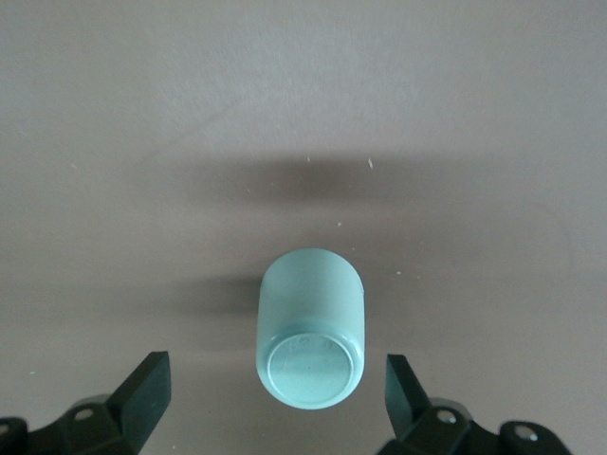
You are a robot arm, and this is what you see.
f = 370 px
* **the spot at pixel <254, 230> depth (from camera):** 25.3 centimetres.
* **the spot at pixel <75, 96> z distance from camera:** 23.2 centimetres.
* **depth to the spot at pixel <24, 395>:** 29.9 centimetres.
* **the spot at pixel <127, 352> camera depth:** 28.5 centimetres.
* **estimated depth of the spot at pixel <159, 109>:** 23.2 centimetres.
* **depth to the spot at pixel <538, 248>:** 25.1 centimetres.
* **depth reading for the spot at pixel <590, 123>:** 22.7 centimetres.
